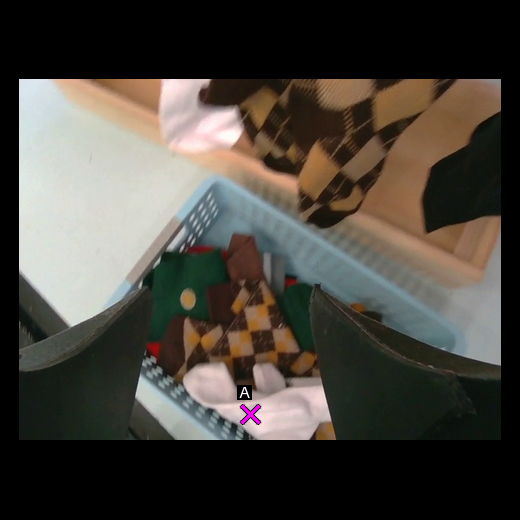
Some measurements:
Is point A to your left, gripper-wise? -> no
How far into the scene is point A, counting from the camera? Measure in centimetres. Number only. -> 27.7
